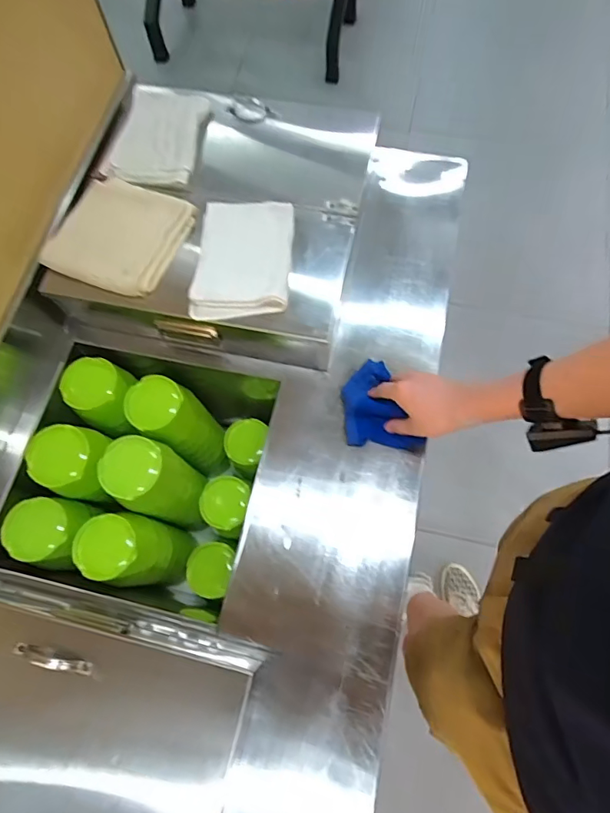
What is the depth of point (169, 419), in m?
0.82
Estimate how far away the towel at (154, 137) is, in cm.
78.2
